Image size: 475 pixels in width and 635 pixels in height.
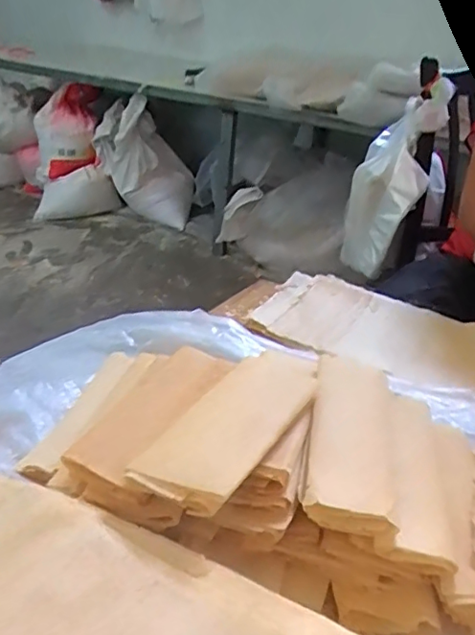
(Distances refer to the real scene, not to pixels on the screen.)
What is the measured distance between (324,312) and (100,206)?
6.339 ft

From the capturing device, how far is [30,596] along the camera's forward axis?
48.1cm

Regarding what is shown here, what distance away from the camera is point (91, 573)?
1.662ft

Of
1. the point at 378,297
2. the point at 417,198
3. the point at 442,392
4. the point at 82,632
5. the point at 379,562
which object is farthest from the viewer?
the point at 417,198

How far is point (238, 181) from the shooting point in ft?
8.09

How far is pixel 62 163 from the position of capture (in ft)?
8.67

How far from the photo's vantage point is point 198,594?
497 millimetres

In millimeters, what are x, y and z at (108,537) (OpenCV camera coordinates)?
(-121, 207, 538)

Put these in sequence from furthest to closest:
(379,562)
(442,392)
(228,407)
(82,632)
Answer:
(442,392), (228,407), (379,562), (82,632)

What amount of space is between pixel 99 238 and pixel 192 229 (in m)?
0.44

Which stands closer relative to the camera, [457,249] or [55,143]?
[457,249]

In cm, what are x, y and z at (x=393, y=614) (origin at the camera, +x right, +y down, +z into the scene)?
(15.7, 29.9, 57.0)

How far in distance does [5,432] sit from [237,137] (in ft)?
5.74

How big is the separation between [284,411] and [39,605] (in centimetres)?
32.4

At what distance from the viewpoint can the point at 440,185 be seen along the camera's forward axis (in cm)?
146.3

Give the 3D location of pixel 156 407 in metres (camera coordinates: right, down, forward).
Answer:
(-0.100, 0.110, 0.701)

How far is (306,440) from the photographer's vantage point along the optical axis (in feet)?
2.20

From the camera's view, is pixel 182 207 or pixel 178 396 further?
pixel 182 207

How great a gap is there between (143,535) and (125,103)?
224.2cm

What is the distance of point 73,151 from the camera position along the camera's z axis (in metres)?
2.62

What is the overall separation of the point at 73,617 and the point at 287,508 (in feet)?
0.76

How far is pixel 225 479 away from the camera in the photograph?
1.835 feet
